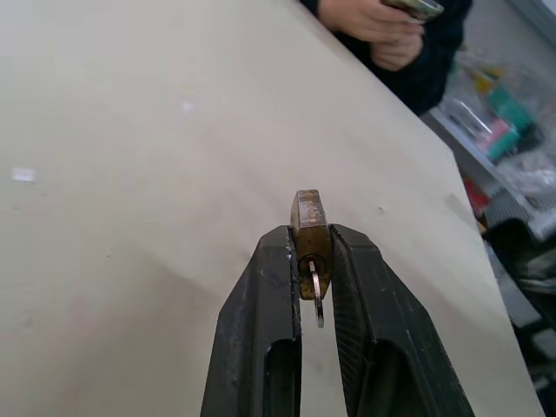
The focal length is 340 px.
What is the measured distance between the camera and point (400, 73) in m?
0.517

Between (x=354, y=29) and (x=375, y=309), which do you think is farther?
(x=354, y=29)

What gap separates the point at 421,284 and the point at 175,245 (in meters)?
0.166

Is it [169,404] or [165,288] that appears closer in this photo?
[169,404]

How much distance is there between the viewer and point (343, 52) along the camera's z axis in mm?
480

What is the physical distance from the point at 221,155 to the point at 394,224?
14.3 cm

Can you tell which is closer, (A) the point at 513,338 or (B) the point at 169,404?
(B) the point at 169,404

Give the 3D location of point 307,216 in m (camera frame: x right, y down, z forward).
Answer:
(0.008, 0.002, 0.097)

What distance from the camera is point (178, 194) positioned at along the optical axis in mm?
136

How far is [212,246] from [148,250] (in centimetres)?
2.5

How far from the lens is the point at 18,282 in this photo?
0.084 m

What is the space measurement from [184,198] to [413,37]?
0.443 meters

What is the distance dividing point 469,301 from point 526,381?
0.059 metres

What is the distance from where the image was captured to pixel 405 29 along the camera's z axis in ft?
1.419

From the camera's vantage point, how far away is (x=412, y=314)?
66 millimetres

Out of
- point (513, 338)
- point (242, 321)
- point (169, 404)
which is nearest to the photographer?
point (242, 321)

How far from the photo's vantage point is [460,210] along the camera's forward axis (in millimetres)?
385

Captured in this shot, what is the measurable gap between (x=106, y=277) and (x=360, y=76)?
1.433ft

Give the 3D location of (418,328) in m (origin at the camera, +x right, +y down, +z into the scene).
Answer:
(0.026, 0.022, 0.063)

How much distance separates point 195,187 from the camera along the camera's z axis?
0.471 feet

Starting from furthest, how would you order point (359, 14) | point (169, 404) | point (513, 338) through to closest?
1. point (359, 14)
2. point (513, 338)
3. point (169, 404)

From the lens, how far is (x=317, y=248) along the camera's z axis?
9.3 centimetres

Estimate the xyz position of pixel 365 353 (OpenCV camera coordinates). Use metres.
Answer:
(0.016, 0.026, 0.062)
